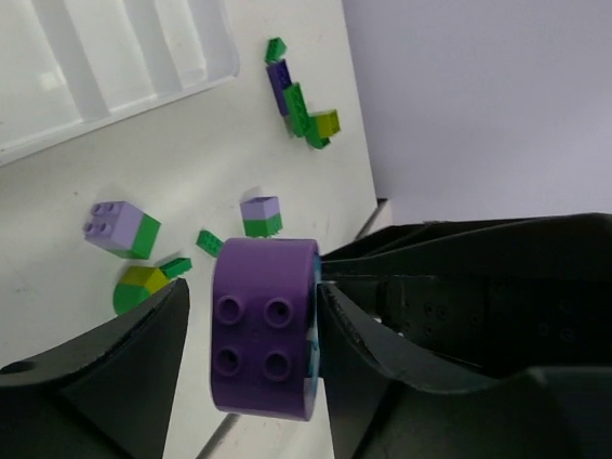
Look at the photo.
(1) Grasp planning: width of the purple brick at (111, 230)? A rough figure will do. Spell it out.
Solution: four centimetres
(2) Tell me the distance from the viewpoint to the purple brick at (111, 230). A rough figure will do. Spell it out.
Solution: thirty centimetres
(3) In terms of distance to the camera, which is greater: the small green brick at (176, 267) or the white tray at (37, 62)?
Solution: the small green brick
